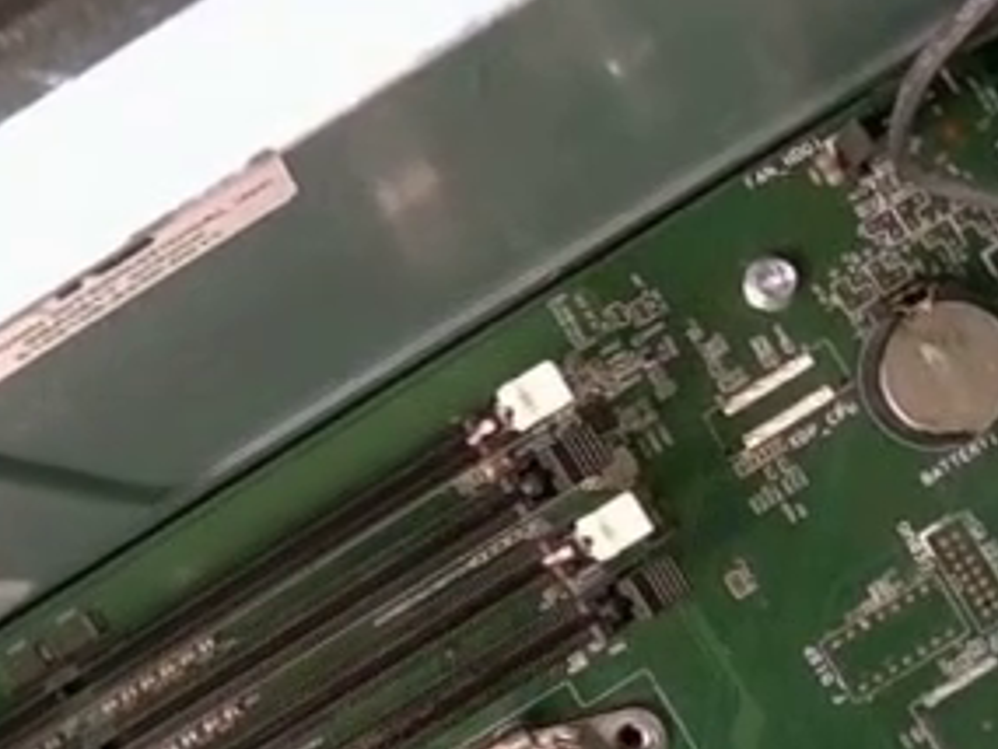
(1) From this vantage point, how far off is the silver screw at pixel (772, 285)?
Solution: 8.0 inches.
